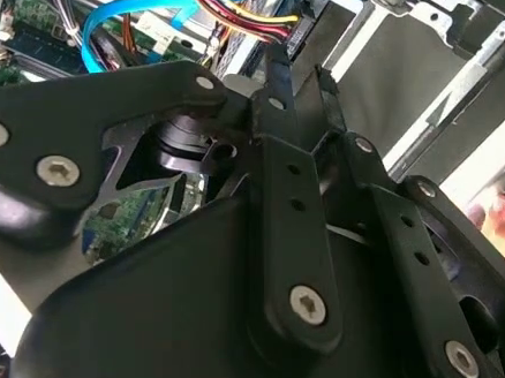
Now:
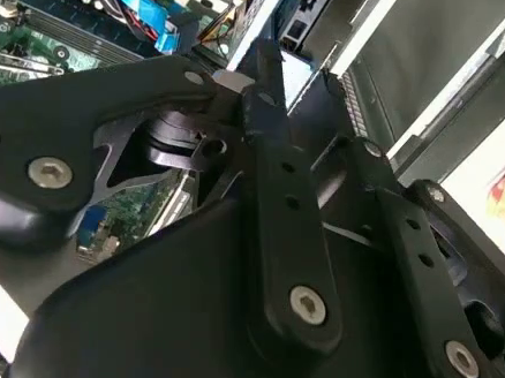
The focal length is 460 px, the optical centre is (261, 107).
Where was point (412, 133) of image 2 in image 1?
hidden
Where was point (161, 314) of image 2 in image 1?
on the gripper
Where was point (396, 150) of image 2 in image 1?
hidden
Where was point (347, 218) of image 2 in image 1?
on the gripper
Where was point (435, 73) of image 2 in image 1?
[393, 124]
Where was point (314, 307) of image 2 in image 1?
on the gripper
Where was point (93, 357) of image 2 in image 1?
on the gripper
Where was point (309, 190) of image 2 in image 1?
on the gripper
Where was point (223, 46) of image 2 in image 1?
hidden
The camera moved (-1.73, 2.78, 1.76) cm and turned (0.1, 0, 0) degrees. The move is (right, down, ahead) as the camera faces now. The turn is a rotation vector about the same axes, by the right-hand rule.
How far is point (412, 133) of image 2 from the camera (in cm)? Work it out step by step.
Same point in image 1: hidden, so can't triangulate
Estimated depth ~ 19.7 cm
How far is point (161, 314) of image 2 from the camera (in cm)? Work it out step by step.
Same point in image 1: it moves with the camera, so can't triangulate
Estimated depth ~ 6.0 cm
